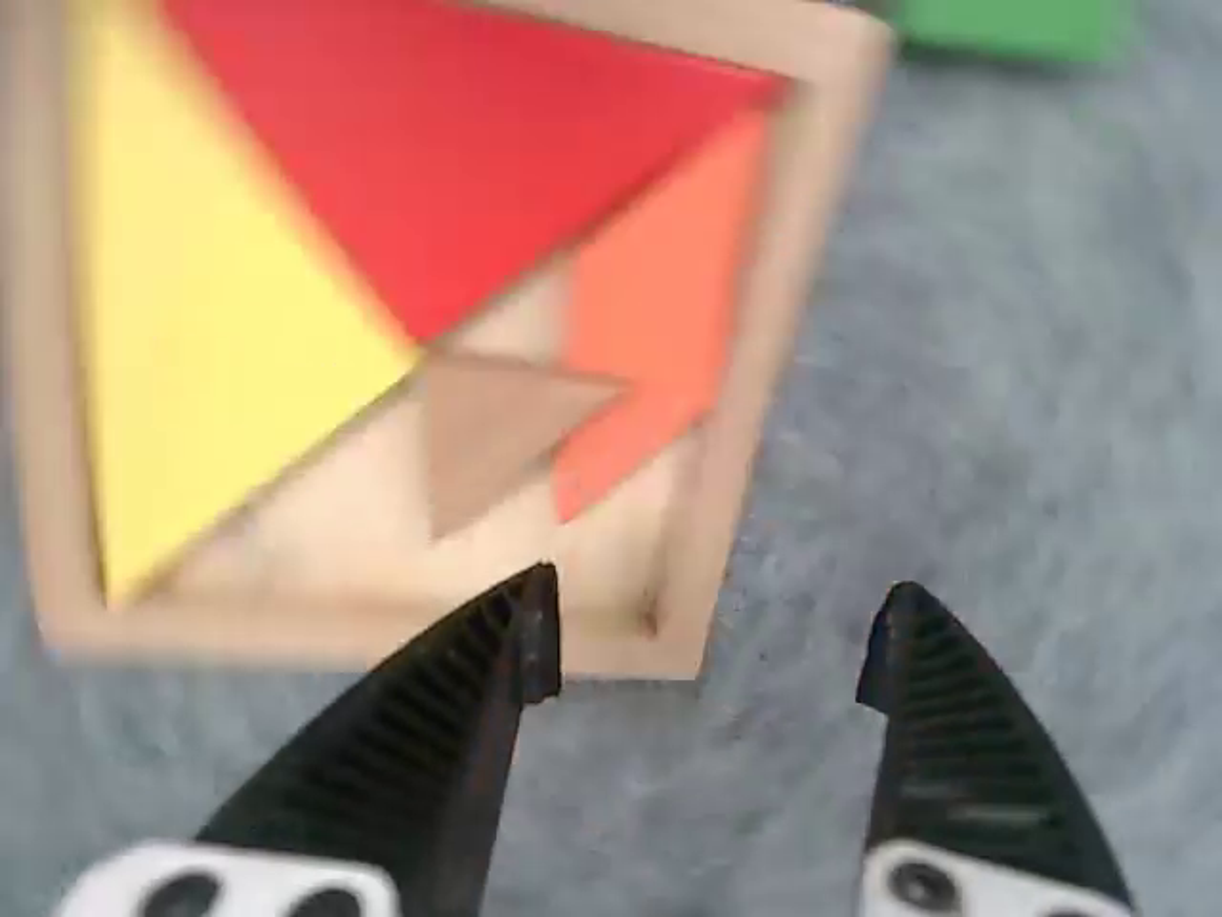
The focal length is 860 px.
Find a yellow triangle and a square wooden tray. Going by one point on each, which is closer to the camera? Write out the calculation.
Yellow triangle: at (193, 325), depth ≈ 14.3 cm
Square wooden tray: at (774, 365), depth ≈ 16.8 cm
Comparison: 14.3 < 16.8
Closer to the camera: yellow triangle
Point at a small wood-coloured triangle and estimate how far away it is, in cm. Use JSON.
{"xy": [487, 430], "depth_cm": 16.2}
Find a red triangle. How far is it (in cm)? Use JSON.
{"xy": [442, 155], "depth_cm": 13.9}
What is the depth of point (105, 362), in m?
0.143
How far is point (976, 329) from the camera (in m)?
0.177
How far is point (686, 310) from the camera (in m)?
0.159
